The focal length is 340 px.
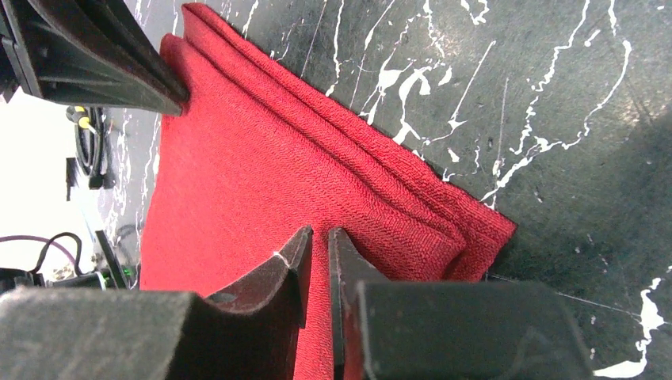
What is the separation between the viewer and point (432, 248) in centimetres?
11.6

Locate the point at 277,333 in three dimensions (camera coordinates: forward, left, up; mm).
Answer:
(79, 14, -32)

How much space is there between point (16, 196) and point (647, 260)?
31.02 inches

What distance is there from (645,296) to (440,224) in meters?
0.055

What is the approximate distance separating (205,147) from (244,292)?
0.172m

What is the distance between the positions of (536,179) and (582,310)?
3.8 centimetres

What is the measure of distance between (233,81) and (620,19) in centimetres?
17.5

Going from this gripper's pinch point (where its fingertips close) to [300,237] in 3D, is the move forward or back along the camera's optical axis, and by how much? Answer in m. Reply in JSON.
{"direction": "back", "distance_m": 0.019}

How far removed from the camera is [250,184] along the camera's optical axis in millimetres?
193

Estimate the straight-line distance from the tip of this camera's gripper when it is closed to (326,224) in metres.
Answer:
0.005

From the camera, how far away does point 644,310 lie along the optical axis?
85 mm

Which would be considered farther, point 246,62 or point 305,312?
point 246,62

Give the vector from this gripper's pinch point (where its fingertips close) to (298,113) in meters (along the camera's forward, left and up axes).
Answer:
(0.012, 0.010, 0.055)

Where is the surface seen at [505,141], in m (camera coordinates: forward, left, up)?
(0.105, -0.052, 0.016)

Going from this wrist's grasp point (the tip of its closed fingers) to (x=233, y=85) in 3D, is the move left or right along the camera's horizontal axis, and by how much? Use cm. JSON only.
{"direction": "left", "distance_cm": 5.1}

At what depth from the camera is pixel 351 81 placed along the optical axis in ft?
0.475

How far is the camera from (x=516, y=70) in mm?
101

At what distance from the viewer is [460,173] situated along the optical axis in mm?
115

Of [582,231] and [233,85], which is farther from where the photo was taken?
[233,85]

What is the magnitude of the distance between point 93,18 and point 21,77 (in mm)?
53

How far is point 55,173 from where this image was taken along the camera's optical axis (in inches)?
23.36

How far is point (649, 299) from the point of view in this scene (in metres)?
0.084

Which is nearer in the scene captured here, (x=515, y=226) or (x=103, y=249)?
(x=515, y=226)

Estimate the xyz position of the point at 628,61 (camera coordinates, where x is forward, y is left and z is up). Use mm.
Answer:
(84, -72, 33)

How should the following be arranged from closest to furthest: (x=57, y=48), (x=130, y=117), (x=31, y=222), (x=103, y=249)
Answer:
(x=57, y=48), (x=130, y=117), (x=103, y=249), (x=31, y=222)

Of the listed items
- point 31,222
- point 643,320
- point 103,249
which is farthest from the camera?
point 31,222

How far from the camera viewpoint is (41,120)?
0.538m
